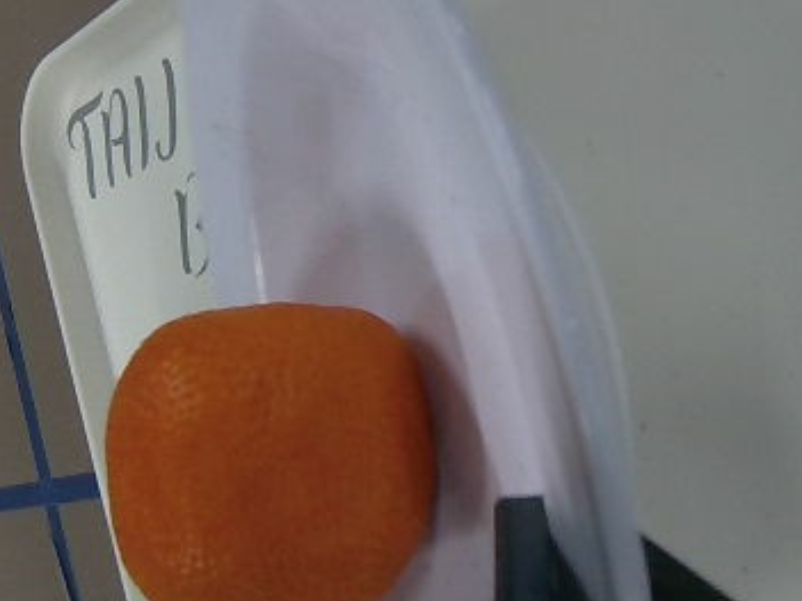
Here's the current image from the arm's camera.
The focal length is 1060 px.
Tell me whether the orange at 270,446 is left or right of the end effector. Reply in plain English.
The orange at 270,446 lies to the gripper's left.

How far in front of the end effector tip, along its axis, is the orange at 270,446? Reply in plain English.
The fingertips would come level with the orange at 270,446 after a forward move of 3.2 cm.

